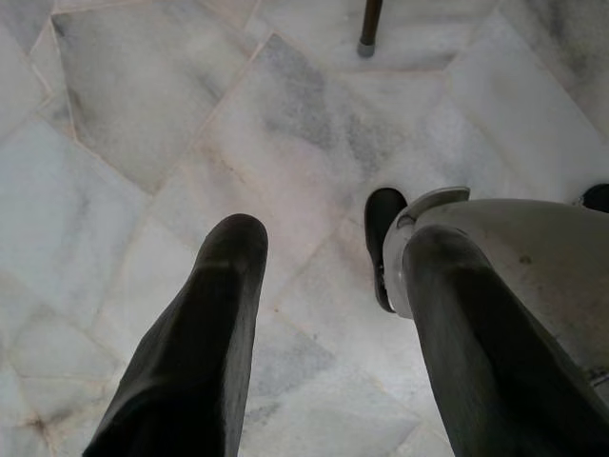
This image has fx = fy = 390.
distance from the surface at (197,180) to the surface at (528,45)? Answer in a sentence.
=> distance from the surface at (197,180) to the surface at (528,45) is roughly 55.1 centimeters
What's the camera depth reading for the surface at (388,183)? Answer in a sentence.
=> The surface at (388,183) is at a depth of 60.9 centimeters.
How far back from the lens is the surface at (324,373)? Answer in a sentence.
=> The distance between the lens and the surface at (324,373) is 65.3 centimeters.
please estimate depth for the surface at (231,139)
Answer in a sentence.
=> The surface at (231,139) sits 63.0 centimeters from the camera.
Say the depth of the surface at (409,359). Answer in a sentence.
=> Along the camera's viewing axis, the surface at (409,359) is 63.2 centimeters out.
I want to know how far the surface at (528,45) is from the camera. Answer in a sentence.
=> The surface at (528,45) sits 56.7 centimeters from the camera.
